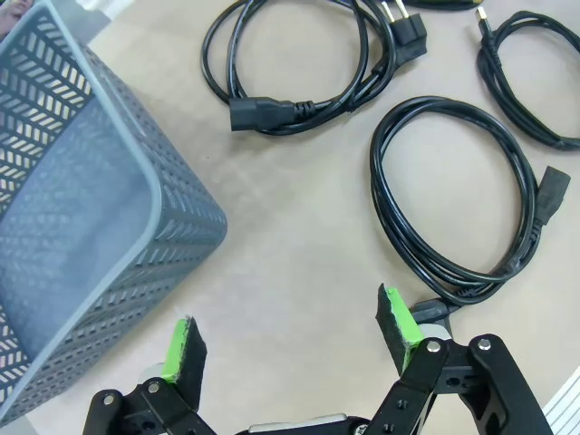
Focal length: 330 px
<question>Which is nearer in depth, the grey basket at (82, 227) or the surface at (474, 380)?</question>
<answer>the surface at (474, 380)</answer>
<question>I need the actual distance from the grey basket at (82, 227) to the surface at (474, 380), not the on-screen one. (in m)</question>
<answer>0.305 m</answer>
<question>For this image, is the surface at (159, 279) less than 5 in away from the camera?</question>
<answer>no</answer>
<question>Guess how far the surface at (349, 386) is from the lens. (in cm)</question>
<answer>23.1 cm</answer>
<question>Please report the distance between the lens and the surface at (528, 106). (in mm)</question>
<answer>232 mm</answer>
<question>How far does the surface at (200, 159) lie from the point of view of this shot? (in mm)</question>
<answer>254 mm</answer>
